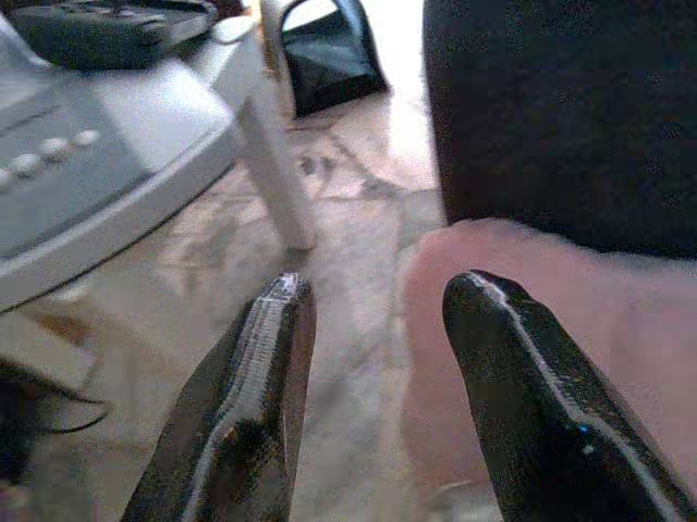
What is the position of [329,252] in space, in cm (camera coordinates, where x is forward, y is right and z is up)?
(75.2, -3.9, 1.6)

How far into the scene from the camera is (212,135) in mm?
297

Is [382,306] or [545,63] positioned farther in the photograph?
[382,306]

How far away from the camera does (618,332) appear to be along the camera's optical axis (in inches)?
10.92

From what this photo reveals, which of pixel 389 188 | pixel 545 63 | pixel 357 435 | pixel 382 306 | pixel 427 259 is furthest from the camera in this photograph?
pixel 389 188

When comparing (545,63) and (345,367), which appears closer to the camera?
(545,63)

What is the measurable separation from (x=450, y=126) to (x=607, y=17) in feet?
0.336

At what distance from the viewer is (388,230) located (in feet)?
2.490

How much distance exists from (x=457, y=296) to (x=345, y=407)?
1.741 ft

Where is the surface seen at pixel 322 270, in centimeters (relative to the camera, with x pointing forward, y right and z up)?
(73.4, -4.9, -1.3)

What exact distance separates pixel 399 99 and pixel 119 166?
0.762 meters

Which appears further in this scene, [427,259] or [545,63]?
[427,259]

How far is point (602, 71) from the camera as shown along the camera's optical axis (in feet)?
0.729

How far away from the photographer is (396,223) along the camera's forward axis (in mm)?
764

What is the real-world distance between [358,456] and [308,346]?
517mm

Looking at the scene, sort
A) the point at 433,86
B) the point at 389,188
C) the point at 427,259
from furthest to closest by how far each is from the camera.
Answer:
the point at 389,188, the point at 427,259, the point at 433,86

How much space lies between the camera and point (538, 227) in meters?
0.331

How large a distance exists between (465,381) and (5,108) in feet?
1.207

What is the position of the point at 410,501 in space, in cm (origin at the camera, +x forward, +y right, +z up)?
(51.6, 6.8, -28.2)

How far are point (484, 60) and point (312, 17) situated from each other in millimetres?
711

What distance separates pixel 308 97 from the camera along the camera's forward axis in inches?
36.24

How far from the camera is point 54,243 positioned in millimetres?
258

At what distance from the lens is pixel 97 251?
27.3 cm
